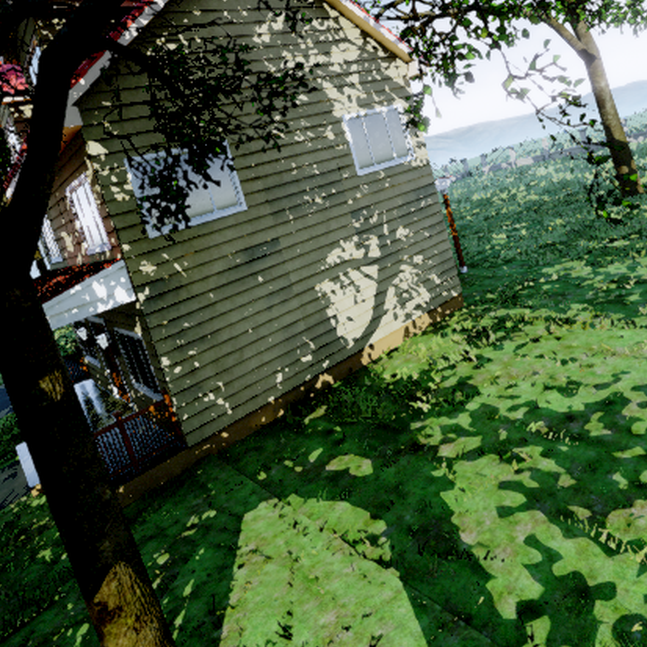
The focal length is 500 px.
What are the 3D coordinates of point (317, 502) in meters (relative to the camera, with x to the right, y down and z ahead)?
(-0.10, 2.42, 7.38)

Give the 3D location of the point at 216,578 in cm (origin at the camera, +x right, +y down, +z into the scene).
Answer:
(-129, 301, 650)

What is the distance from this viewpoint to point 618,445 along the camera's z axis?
6.76 meters

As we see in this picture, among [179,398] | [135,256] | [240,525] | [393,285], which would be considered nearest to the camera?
[240,525]

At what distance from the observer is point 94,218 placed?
892 cm

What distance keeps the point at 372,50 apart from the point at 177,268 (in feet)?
23.0

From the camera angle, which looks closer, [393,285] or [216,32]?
[216,32]

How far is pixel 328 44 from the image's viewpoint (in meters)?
10.4

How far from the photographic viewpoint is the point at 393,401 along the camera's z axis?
945 centimetres

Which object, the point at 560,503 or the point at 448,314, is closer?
the point at 560,503

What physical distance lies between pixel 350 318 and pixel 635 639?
748 centimetres

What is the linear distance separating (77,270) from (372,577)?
7.84 metres

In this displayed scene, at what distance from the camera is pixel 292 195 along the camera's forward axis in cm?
1010

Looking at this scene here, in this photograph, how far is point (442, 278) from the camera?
12969mm

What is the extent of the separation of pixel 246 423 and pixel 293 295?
2.64 metres

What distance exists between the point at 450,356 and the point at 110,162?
7350 mm

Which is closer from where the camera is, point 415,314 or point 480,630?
point 480,630

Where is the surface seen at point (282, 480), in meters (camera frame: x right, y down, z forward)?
(-0.64, 2.35, 8.14)

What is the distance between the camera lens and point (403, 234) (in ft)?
39.5

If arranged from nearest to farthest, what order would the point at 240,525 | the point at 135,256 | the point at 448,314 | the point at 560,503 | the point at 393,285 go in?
the point at 560,503 → the point at 240,525 → the point at 135,256 → the point at 393,285 → the point at 448,314

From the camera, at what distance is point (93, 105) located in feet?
25.2

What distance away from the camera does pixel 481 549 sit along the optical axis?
5.83 metres

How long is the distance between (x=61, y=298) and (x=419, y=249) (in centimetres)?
810
